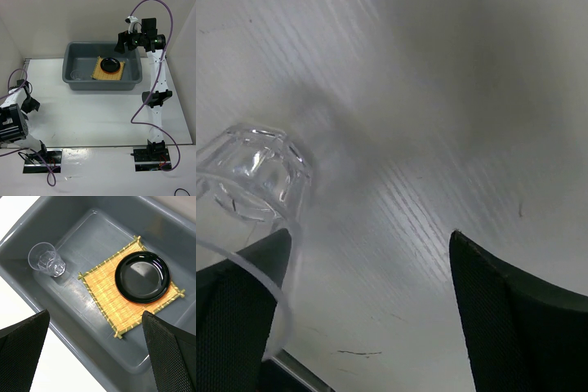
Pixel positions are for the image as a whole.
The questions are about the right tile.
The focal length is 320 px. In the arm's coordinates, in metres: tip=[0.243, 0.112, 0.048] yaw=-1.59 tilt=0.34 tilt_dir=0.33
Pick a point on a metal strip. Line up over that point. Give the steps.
Metal strip: at (302, 371)
Where the gripper would land: (377, 192)
Gap right in the picture ≈ -0.078 m
Gap up in the picture ≈ -0.224 m
Picture right, in the arm's axes = (cos(yaw), sin(yaw)) = (cos(-1.59), sin(-1.59)) = (-0.019, -1.000)
Picture up, in the arm's axes = (-sin(yaw), cos(yaw)) = (1.000, -0.019)
Move = gap right × picture right + gap up × picture up = -0.078 × (-0.019, -1.000) + (-0.224) × (1.000, -0.019) = (-0.223, 0.082) m
New position = tip + move = (0.243, 0.112) + (-0.223, 0.082) = (0.020, 0.194) m
Distance to move = √((-0.223)² + 0.082²) = 0.238 m
Lined up before moving (within 0.02 m)? 0.238 ≥ 0.02, so no
